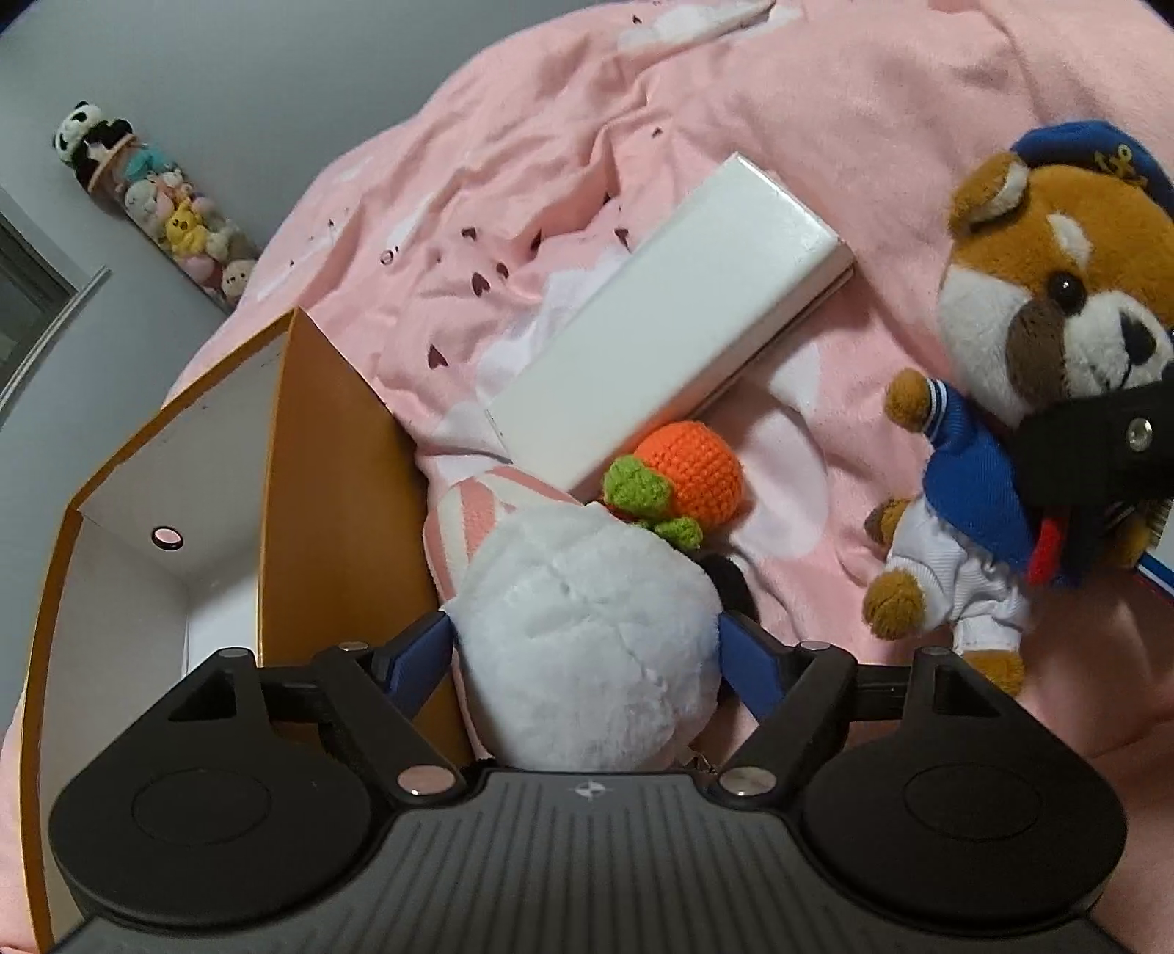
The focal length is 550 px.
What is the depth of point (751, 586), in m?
0.18
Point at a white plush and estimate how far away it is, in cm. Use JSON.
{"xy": [588, 639], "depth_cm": 12.2}
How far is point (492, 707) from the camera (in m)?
0.12
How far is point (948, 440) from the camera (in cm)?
11.0
